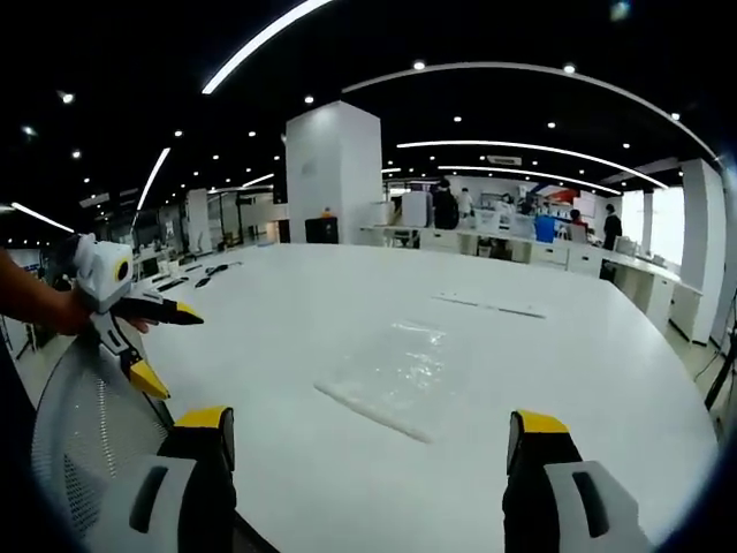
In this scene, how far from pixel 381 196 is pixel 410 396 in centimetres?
342.4

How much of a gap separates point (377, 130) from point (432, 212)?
5.613ft

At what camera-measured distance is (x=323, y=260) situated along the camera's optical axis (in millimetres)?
1116

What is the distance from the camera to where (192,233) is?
4.723m

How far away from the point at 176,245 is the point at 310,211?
4545 millimetres

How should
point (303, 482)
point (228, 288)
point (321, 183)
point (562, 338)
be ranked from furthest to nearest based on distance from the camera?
point (321, 183), point (228, 288), point (562, 338), point (303, 482)

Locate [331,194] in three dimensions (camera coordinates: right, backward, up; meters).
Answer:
(-0.462, -2.706, 1.227)

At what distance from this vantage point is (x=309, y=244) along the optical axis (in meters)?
1.642

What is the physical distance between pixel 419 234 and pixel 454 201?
555 mm

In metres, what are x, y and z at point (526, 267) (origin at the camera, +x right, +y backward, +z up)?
(0.726, -0.949, 0.133)

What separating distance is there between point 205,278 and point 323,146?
2.450 meters

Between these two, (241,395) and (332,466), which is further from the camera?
(241,395)

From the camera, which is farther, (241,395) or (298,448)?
(241,395)

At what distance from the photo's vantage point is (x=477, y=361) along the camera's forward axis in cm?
35.3

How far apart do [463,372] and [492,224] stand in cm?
231.0

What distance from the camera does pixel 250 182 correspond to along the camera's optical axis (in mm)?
5378

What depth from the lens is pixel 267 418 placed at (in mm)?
250

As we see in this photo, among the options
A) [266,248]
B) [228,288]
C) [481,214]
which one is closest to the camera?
[228,288]

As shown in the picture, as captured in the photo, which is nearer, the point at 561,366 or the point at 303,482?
the point at 303,482

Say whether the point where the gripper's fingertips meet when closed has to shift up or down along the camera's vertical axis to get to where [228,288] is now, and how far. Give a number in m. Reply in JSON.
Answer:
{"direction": "up", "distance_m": 0.083}

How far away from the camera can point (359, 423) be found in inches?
9.89

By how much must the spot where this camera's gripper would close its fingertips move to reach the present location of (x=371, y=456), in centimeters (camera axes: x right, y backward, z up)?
(-1.0, -7.9, -10.6)

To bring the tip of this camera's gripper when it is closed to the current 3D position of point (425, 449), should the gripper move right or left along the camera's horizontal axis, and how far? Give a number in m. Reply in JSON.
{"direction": "right", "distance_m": 0.046}

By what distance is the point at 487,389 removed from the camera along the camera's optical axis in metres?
0.286

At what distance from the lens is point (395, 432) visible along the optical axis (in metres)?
0.236

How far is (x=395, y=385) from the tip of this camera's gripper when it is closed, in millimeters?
198

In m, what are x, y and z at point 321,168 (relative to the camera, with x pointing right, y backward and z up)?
(-0.587, -2.657, 1.573)
